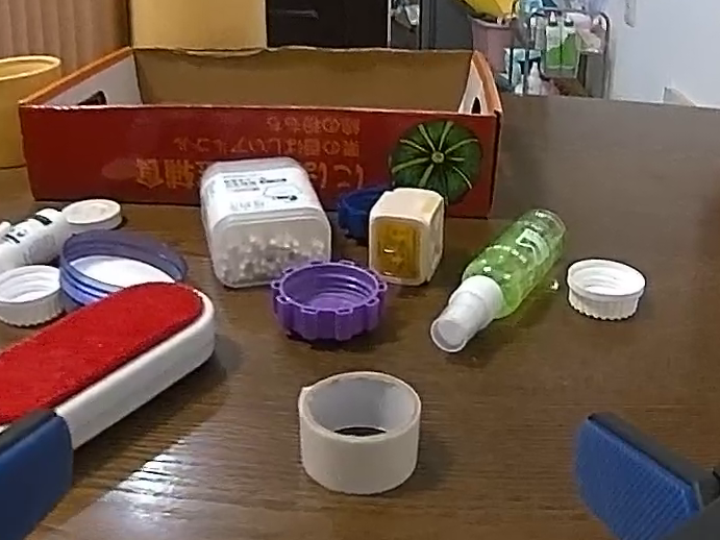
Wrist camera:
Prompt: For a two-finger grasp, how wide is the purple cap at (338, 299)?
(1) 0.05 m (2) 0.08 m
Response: (1) 0.05 m

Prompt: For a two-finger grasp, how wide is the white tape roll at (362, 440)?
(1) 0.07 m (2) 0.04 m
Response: (2) 0.04 m

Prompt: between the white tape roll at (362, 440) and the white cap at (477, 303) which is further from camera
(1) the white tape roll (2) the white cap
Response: (2) the white cap

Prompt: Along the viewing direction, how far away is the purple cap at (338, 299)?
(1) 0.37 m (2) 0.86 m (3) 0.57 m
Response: (1) 0.37 m

